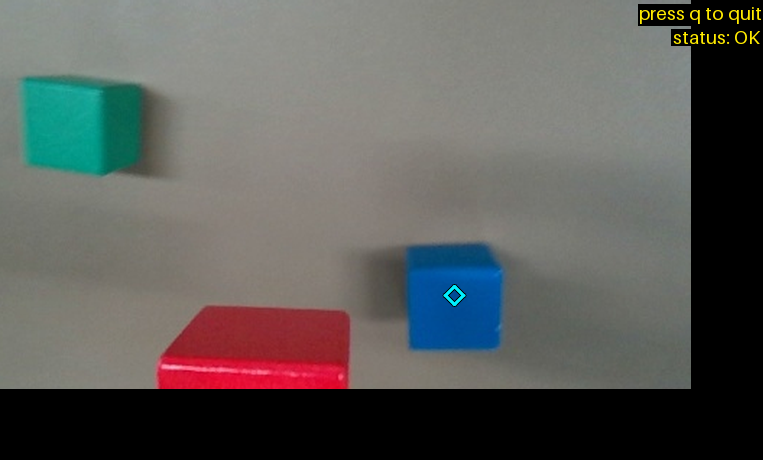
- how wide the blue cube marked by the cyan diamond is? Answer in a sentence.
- The blue cube marked by the cyan diamond is approximately 2.0 inches in width.
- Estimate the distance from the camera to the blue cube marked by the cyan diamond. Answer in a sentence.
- Looking through the camera, the blue cube marked by the cyan diamond is about 12.1 inches away.
